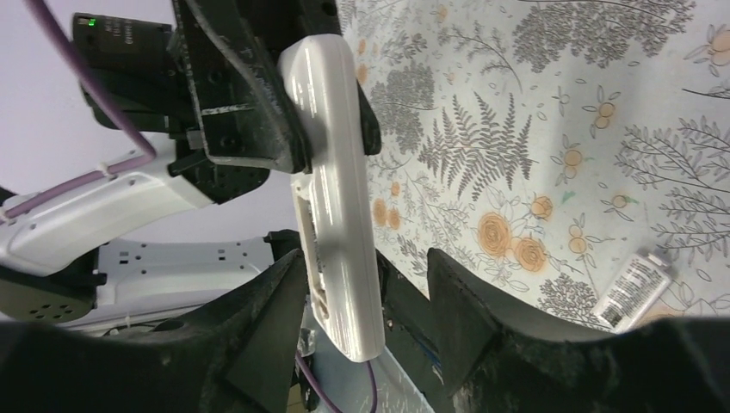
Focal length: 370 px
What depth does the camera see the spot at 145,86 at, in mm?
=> About 232 millimeters.
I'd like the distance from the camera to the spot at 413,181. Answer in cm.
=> It's 44.1 centimeters away.
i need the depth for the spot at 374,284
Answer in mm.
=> 149 millimeters, roughly.
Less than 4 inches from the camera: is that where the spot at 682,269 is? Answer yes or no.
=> no
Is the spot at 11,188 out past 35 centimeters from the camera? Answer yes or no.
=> yes
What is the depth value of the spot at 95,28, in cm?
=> Roughly 21.4 centimeters from the viewpoint.
